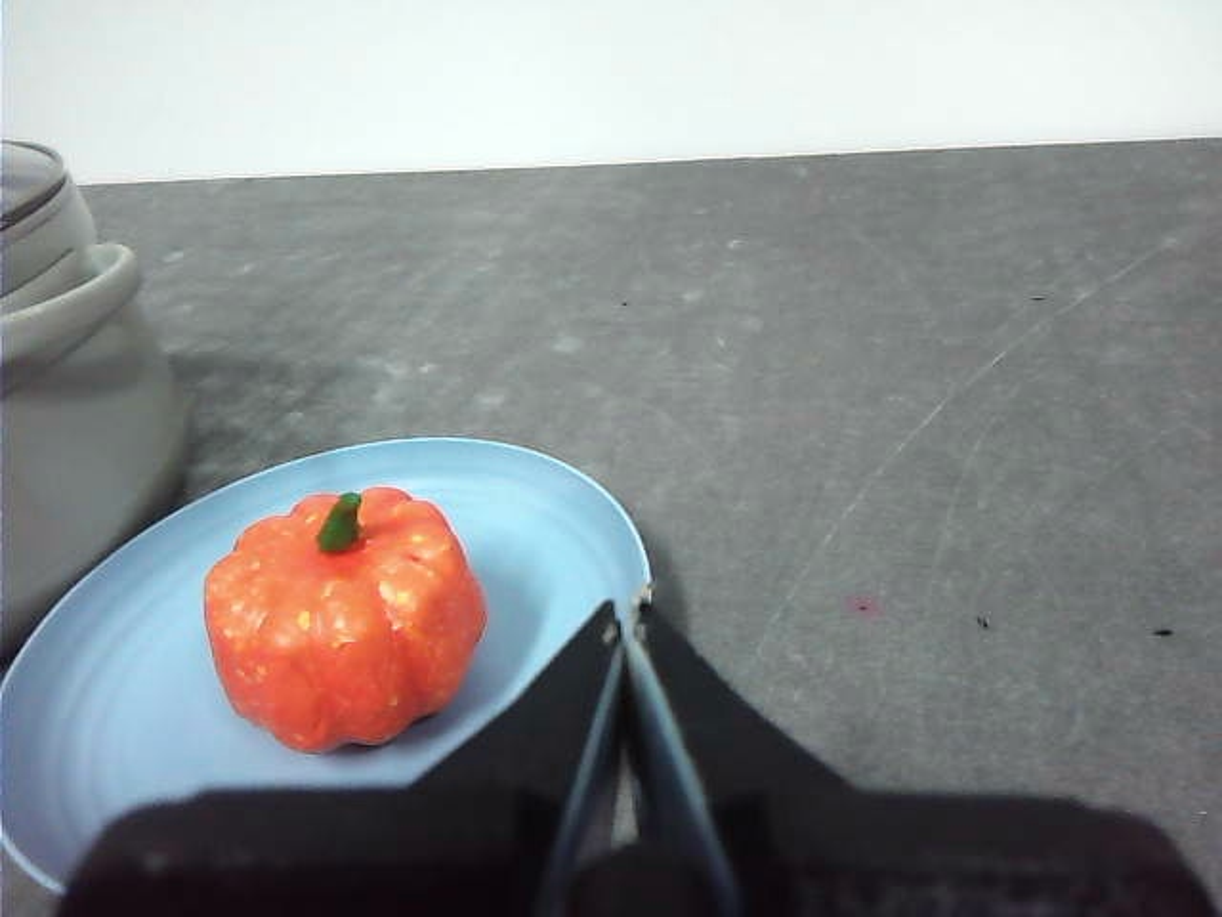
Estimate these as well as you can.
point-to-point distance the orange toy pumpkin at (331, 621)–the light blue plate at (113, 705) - 10.7 cm
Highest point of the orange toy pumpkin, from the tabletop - 6.6 cm
